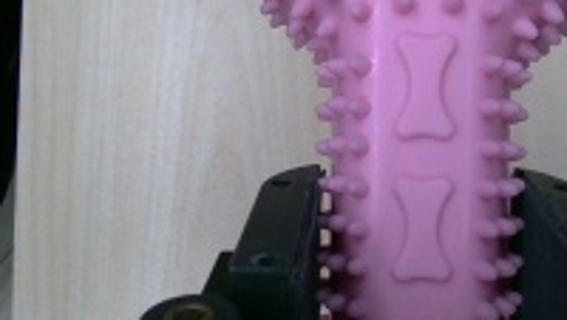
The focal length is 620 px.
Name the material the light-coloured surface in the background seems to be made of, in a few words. Wood or wood-effect laminate.
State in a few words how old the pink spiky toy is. Can't tell from the photo.
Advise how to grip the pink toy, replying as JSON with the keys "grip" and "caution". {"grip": "close the jaws on both sides of the shaft", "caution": "the nubs may make contact uneven, so check the hold before lifting"}
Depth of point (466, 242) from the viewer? About 73 millimeters.
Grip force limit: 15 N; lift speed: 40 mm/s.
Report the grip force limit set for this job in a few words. 15 N
